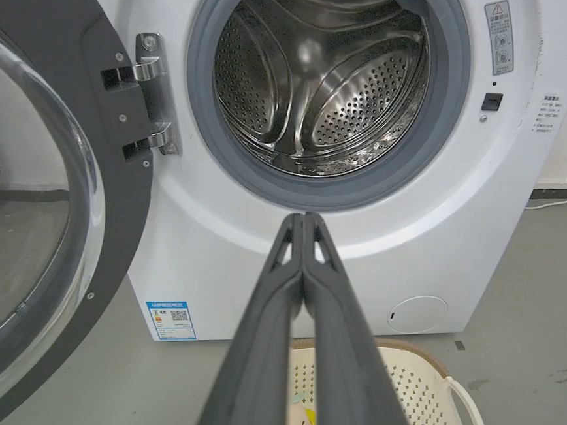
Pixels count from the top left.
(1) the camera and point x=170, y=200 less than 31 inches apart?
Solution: yes
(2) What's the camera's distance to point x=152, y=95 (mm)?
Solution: 379 millimeters
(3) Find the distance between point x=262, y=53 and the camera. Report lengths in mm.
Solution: 686 millimeters
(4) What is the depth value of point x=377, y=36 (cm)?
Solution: 66.3 centimeters
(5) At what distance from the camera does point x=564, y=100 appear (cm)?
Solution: 35.2 centimeters
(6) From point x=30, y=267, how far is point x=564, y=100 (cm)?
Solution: 61.0 centimeters
